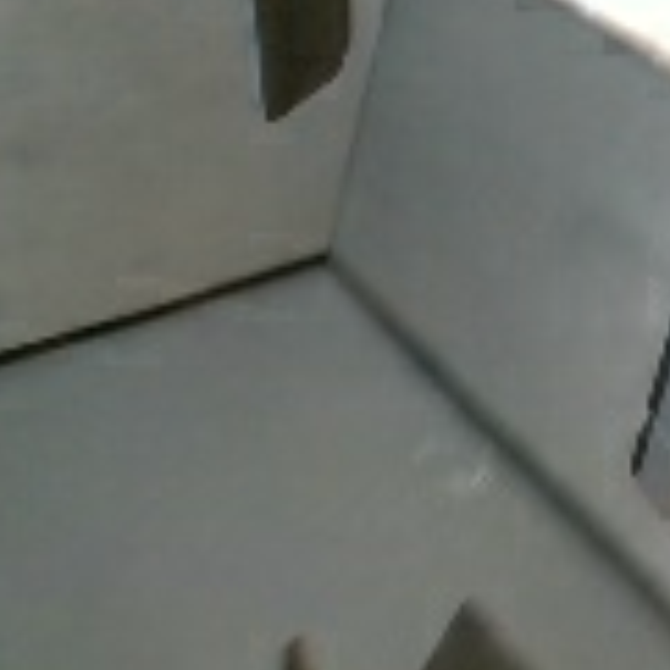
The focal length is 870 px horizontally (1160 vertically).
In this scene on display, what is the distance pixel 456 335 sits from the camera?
0.54 meters

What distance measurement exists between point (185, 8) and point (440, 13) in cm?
18.3

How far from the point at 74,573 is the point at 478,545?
199 millimetres

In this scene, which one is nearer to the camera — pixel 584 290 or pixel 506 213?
pixel 584 290

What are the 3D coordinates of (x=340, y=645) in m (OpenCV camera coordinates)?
(0.003, 0.106, 0.389)

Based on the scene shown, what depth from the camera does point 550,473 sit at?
48.1cm

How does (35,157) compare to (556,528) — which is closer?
(556,528)

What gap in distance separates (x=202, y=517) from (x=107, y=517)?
44mm

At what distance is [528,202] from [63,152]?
0.909 feet

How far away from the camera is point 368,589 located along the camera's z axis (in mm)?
415

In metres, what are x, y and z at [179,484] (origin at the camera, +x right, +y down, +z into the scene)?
(-0.078, 0.057, 0.444)

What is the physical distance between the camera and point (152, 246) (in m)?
0.53

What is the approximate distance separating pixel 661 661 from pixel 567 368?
0.14 metres

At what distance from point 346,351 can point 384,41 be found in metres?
0.20

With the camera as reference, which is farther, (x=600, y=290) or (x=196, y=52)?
(x=196, y=52)

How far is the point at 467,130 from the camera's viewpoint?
1.919 feet

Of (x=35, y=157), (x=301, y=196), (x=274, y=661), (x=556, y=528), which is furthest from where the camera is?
(x=301, y=196)

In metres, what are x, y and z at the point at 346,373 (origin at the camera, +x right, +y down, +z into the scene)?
(0.008, 0.018, 0.530)

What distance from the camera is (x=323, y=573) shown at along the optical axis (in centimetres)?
41.8

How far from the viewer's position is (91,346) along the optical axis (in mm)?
508

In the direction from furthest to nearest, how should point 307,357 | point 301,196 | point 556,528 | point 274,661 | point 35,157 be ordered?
point 301,196 > point 307,357 > point 35,157 > point 556,528 > point 274,661

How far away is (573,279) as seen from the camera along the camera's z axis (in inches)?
20.23

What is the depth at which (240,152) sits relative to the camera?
22.62 inches
